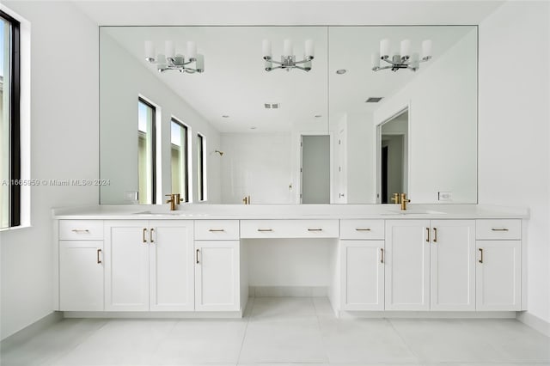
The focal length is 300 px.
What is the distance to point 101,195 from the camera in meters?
2.80

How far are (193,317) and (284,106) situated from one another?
1.96 meters

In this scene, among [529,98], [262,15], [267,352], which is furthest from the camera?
[262,15]

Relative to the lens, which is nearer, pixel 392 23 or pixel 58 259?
pixel 58 259

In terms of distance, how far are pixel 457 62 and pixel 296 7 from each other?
157cm

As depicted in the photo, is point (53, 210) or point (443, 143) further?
point (443, 143)

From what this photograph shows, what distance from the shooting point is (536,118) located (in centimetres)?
214

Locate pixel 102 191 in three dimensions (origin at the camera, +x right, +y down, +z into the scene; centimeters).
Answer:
(-163, 8, 280)

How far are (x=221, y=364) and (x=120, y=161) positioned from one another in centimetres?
205

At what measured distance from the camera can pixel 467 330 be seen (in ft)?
7.08

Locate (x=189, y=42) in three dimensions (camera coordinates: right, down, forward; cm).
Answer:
(-77, -126, 267)

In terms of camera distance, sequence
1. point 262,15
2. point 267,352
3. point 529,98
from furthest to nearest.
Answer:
point 262,15
point 529,98
point 267,352

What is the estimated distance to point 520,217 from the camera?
222 centimetres

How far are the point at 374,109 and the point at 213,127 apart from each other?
4.97 ft

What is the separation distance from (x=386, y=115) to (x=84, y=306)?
297cm

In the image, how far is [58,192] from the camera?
7.56 ft

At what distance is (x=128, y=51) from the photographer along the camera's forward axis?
281 centimetres

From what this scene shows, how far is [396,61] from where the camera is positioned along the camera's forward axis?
2660 mm

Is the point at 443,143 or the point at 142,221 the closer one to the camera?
the point at 142,221

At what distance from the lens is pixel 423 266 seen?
7.39 ft

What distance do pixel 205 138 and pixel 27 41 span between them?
1.42 meters

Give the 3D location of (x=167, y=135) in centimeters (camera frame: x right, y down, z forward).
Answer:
(-106, -47, 292)

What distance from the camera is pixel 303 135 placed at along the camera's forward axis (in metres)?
2.75
